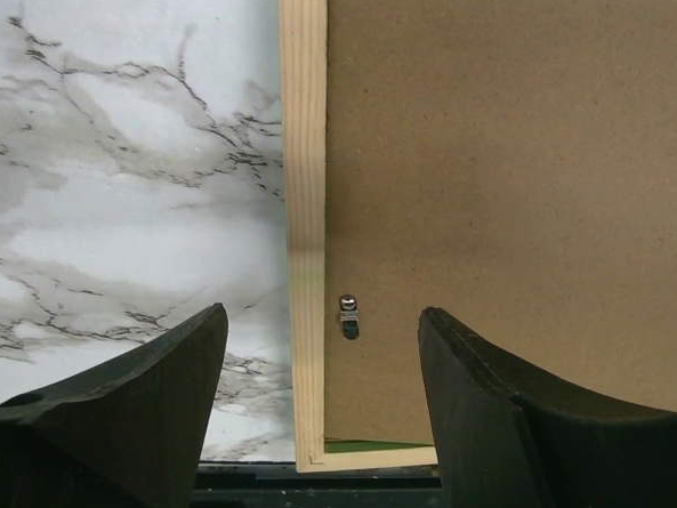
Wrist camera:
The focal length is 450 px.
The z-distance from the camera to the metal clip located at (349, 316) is 0.206 metres.
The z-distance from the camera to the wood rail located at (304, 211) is 0.168 metres.
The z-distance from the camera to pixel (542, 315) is 0.216 metres.
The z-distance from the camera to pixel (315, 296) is 0.187 metres.
